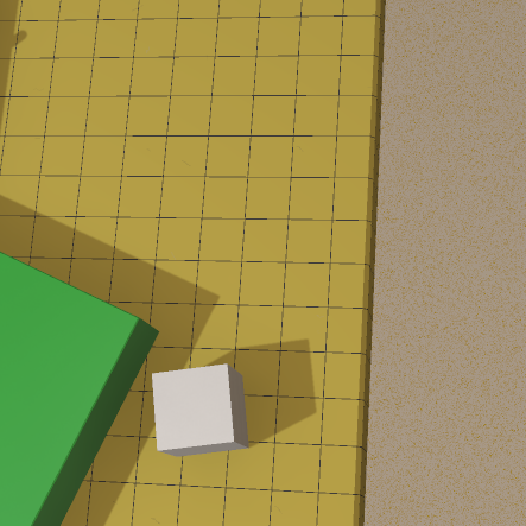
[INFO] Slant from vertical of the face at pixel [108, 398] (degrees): 0
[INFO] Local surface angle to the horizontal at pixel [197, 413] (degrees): 0
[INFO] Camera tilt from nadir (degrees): 18
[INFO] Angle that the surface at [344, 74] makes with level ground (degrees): 0
